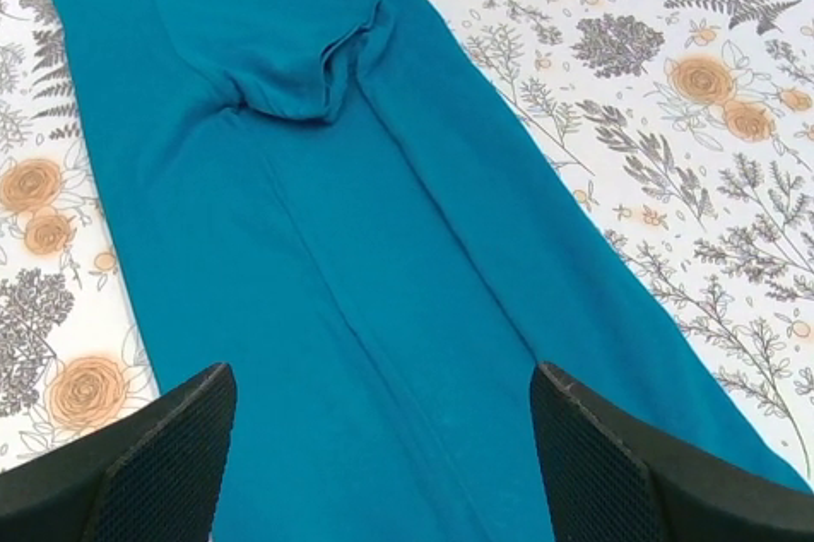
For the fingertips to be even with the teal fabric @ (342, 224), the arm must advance 19.3cm.
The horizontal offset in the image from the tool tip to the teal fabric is 2.5cm left.
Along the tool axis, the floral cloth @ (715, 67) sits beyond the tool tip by 31.1cm.
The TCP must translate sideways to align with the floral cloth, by 21.4cm right.
